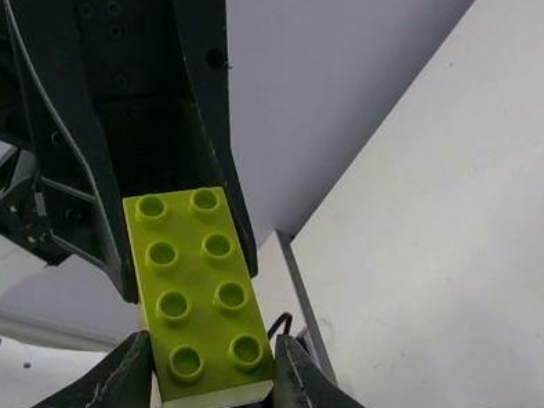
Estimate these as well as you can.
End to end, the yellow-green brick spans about seven centimetres.
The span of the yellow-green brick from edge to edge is three centimetres.
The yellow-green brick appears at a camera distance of fifteen centimetres.
